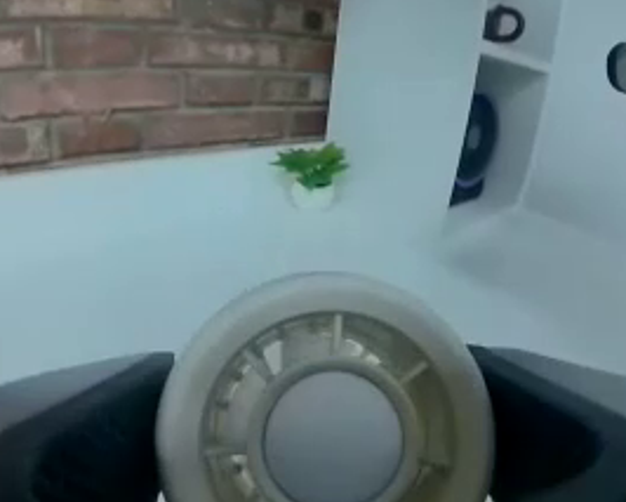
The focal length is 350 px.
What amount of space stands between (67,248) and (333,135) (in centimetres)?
40.4

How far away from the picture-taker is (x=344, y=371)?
3.44 inches

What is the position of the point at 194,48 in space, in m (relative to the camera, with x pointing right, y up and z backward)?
(-0.176, 0.288, -0.449)

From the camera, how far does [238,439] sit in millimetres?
86

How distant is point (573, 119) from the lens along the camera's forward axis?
499 millimetres

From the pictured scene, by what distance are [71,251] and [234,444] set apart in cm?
38.6

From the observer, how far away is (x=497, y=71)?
525 millimetres

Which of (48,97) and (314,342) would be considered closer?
(314,342)

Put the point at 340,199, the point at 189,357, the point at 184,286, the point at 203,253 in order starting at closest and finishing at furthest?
the point at 189,357 → the point at 184,286 → the point at 203,253 → the point at 340,199

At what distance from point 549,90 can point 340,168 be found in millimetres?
402

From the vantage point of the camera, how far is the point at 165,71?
1.453ft

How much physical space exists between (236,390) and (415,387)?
0.046 metres

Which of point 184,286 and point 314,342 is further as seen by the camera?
point 184,286

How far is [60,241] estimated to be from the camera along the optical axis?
38.0cm

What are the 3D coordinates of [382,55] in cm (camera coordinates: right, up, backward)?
(9.3, 25.7, -42.1)

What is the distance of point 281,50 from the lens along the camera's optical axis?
531 millimetres

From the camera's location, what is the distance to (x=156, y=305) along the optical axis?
1.066ft
